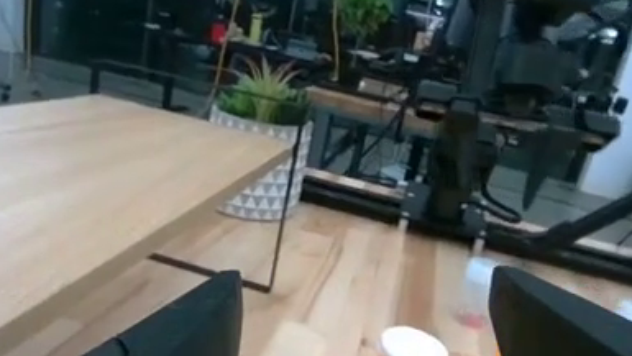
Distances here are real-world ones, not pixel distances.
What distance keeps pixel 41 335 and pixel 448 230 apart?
1.745 ft

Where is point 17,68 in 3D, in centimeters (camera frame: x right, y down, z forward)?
(-219.0, -80.3, 391.4)

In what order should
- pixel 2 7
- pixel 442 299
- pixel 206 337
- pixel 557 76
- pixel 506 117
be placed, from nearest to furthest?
pixel 206 337, pixel 557 76, pixel 506 117, pixel 442 299, pixel 2 7

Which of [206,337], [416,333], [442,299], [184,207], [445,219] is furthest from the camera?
[445,219]

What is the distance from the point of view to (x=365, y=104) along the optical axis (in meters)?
1.98

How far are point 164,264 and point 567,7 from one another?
1.424 ft

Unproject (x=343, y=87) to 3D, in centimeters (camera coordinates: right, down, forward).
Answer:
(11.1, -35.6, 213.6)

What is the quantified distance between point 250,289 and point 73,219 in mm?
287

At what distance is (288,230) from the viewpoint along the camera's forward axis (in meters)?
0.67

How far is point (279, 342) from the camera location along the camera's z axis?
42.9 cm

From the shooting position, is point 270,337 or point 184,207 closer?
point 184,207

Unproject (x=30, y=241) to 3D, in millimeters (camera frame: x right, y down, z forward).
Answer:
(-111, 25, 206)

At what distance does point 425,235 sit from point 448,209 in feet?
0.16

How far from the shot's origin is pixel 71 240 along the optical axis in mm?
214

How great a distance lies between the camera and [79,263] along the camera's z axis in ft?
0.65

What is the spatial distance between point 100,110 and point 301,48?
2.96 meters

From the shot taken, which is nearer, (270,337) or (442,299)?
(270,337)

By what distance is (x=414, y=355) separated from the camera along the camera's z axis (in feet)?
1.08

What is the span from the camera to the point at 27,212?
0.23 meters

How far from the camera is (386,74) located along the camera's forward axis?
7.138 ft

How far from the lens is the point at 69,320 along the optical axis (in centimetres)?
40.2

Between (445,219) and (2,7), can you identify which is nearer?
(445,219)

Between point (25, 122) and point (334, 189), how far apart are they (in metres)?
0.51
